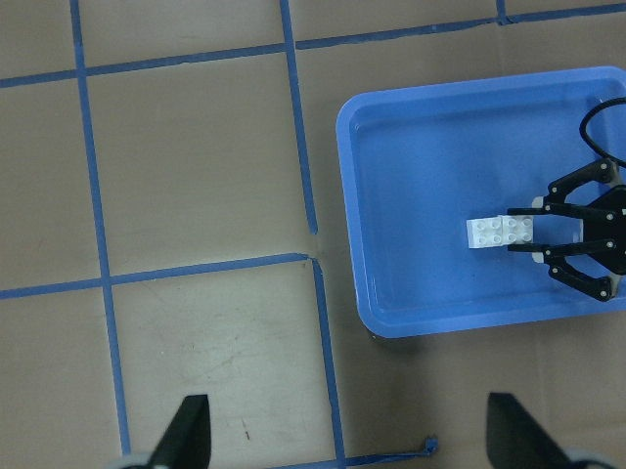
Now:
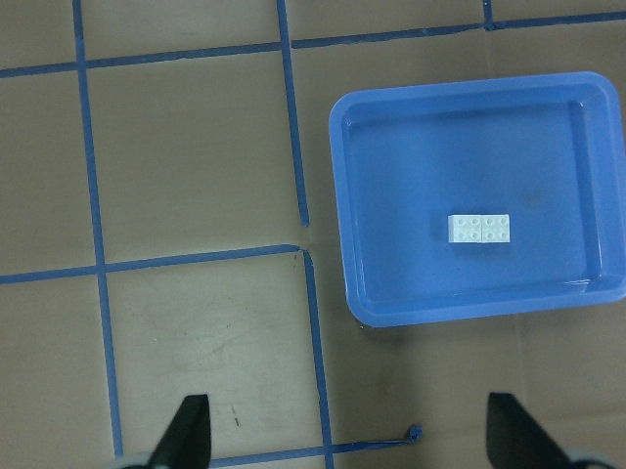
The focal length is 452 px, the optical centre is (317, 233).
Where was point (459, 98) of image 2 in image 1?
[472, 97]
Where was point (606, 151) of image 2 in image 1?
out of view
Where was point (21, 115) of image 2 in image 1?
[21, 126]
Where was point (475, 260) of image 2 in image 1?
[492, 266]
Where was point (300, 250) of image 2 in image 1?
[309, 259]
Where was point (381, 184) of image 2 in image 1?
[392, 188]
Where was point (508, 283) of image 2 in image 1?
[526, 289]
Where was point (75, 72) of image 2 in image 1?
[75, 80]
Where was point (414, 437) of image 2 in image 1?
[429, 449]
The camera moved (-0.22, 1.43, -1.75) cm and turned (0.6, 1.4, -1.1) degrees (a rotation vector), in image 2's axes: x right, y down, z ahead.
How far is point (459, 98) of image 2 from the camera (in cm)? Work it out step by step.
Match in image 1: (472, 97)
Lens distortion: small
Without the rotation = (472, 97) rotated by (-0.6, -1.4, 1.1) degrees = (462, 106)
Disparity in y = 106 − 98 = 8 px, too small to triangulate
Depth by eye ≈ 51.6 cm
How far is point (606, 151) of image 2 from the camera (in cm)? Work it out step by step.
Match in image 1: out of view, so can't triangulate
Depth by eye ≈ 52.3 cm
